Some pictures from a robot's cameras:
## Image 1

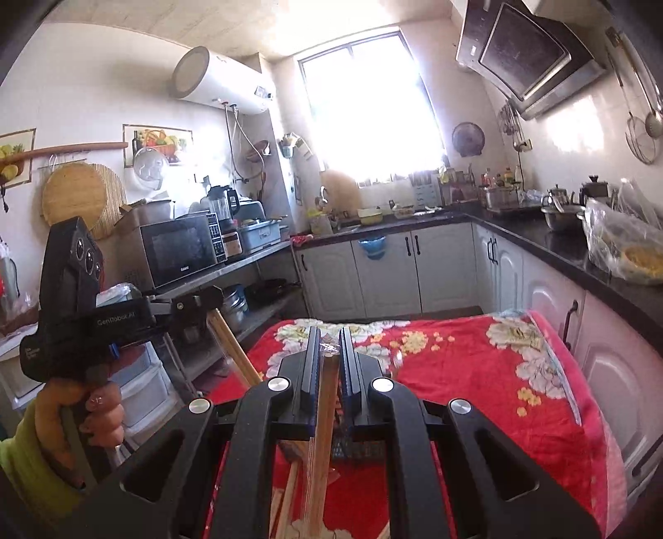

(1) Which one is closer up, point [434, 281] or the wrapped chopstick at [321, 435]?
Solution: The wrapped chopstick at [321, 435].
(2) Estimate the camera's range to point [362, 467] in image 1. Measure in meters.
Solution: About 0.28 m.
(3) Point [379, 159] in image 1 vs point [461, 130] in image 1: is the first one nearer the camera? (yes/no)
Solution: No.
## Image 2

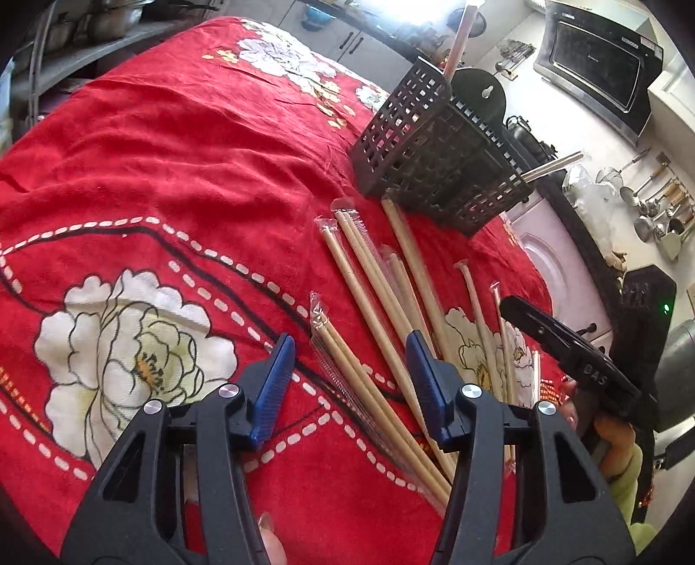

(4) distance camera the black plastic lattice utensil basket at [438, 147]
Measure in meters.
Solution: About 0.19 m.
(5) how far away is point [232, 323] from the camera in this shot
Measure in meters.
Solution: About 0.11 m.
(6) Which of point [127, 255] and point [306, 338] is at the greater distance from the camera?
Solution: Point [306, 338].
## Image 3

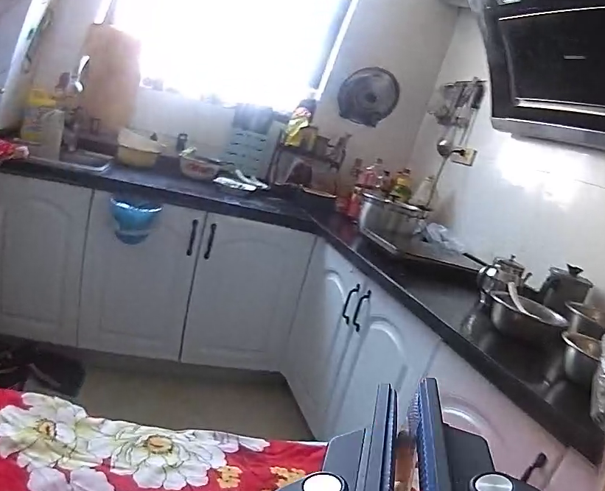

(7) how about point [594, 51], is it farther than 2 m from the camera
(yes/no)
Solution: No.
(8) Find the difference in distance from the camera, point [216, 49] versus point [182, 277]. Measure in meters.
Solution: About 0.40 m.
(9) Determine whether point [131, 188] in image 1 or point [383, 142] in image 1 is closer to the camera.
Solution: Point [131, 188] in image 1.
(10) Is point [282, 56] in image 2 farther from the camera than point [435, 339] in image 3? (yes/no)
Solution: No.
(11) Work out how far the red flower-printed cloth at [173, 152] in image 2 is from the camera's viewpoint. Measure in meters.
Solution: About 0.13 m.
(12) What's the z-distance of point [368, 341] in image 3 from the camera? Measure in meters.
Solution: About 1.22 m.
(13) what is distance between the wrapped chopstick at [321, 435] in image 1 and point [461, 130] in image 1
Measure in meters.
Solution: About 2.28 m.
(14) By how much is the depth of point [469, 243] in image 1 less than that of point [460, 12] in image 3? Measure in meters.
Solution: 0.66 m.
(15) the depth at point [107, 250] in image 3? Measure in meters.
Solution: About 1.47 m.
